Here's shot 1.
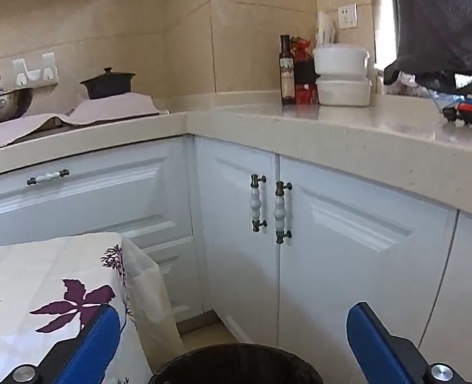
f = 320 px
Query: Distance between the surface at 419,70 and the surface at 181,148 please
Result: Looks like 27.8 inches.
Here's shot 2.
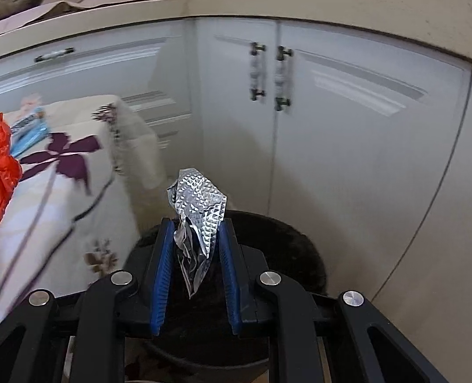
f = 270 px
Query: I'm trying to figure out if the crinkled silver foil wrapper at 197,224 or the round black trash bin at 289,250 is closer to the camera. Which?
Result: The crinkled silver foil wrapper, by the look of it.
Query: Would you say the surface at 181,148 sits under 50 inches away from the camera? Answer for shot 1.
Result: yep
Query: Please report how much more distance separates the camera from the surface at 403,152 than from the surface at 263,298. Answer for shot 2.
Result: 8.6 inches.
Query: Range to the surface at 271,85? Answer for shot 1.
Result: 41.6 inches, roughly.
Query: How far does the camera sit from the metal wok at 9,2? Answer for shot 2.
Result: It's 18.5 inches away.
